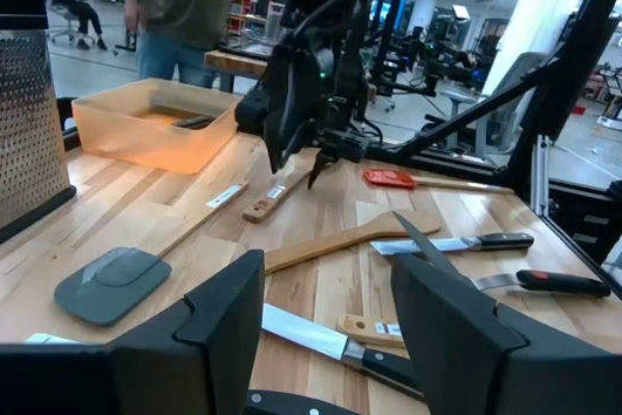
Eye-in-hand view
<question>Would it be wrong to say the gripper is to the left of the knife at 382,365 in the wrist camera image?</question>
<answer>no</answer>
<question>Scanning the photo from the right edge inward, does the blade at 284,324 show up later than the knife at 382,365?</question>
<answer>yes</answer>
